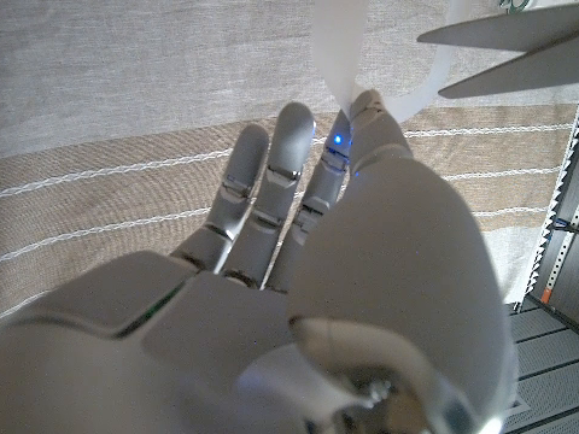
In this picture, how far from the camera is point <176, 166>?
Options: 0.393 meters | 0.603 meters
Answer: 0.603 meters
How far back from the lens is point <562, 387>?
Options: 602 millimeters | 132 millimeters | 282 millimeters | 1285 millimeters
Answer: 1285 millimeters
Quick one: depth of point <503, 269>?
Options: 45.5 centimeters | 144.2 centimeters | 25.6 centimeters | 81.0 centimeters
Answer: 81.0 centimeters
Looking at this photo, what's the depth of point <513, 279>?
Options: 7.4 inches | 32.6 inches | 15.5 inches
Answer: 32.6 inches
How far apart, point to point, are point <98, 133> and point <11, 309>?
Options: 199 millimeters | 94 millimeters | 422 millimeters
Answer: 422 millimeters
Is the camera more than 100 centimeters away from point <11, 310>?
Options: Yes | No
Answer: No
